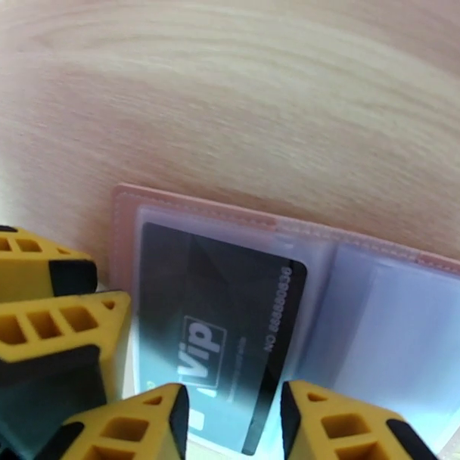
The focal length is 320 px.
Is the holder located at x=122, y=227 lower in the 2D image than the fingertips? No.
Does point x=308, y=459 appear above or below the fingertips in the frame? In the frame, point x=308, y=459 is below the fingertips.
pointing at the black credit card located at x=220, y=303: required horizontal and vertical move I'd say 0.5 cm left and 2.1 cm up.
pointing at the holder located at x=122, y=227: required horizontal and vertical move I'd say 4.2 cm left and 3.6 cm up.
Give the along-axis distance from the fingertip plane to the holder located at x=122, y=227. Looks like 4.4 cm.
